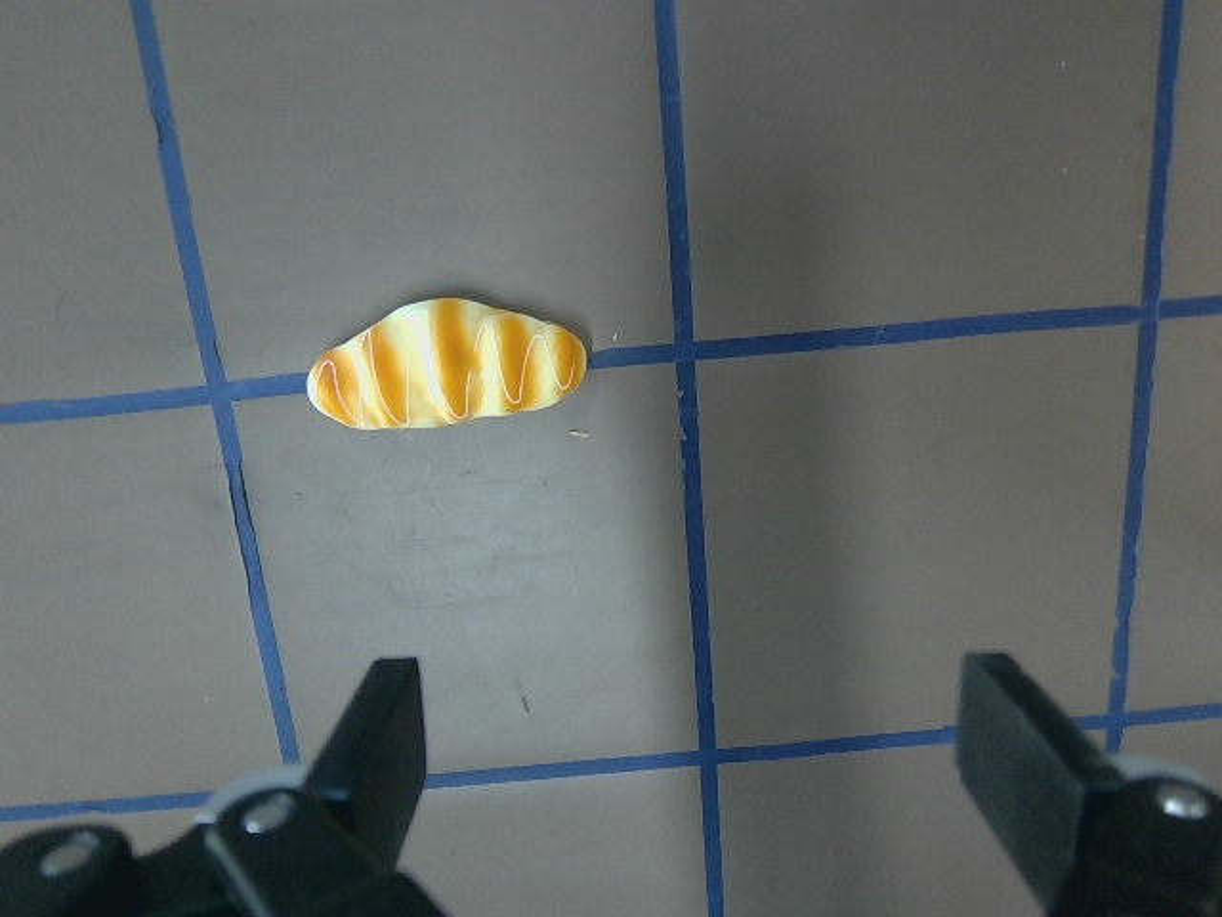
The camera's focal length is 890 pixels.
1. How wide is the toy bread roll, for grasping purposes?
Roughly 2.3 inches.
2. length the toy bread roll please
Roughly 5.2 inches.
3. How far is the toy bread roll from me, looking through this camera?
Roughly 16.7 inches.
